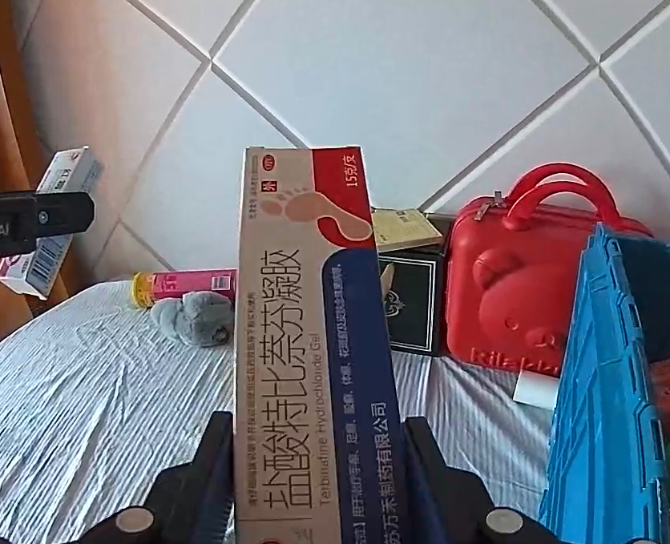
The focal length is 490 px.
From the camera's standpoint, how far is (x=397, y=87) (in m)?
0.70

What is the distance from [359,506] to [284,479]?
17mm

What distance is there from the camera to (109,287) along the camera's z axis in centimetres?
100.5

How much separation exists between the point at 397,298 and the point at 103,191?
0.69 m

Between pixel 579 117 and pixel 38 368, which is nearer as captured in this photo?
pixel 579 117

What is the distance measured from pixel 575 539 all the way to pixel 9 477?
72.8 cm

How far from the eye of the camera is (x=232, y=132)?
82.5 cm

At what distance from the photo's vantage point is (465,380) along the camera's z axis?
27.87 inches

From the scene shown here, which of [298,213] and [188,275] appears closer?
[298,213]

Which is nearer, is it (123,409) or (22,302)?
(123,409)

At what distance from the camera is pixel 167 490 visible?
0.08 meters

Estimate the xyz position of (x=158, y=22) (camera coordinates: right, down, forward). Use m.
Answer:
(-0.303, -0.445, 0.749)

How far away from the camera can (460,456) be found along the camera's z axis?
1.944 feet

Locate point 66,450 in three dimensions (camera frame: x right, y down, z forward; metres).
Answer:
(-0.399, 0.263, 0.623)

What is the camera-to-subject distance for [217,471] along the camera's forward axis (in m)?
0.09

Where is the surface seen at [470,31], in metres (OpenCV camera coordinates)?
(0.193, -0.342, 0.624)

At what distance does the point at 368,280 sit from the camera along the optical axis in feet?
0.43

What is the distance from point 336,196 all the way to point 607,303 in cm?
30.5

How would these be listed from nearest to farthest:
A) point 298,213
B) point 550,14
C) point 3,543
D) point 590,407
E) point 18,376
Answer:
1. point 3,543
2. point 298,213
3. point 590,407
4. point 550,14
5. point 18,376

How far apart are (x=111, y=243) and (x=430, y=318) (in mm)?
750

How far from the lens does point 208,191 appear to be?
0.91 metres

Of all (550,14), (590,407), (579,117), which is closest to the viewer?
(590,407)

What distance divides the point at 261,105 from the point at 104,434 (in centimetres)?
58.0
